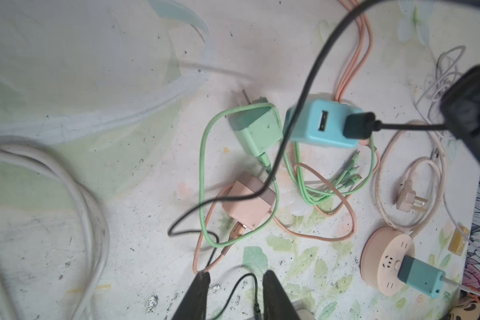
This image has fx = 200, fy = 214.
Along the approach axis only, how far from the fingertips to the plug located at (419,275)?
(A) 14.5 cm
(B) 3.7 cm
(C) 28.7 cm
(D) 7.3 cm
A
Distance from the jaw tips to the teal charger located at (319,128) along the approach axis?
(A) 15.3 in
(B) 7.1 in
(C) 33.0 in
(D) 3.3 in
D
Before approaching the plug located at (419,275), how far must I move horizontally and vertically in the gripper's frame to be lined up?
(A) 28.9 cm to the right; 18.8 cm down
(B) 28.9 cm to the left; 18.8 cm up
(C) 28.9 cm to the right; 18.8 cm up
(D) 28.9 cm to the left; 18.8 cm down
A
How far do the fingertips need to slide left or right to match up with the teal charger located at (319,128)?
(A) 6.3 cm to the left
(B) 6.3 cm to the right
B
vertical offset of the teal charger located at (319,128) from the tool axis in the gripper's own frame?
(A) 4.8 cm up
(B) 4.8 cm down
A
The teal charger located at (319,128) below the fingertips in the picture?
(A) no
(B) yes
A
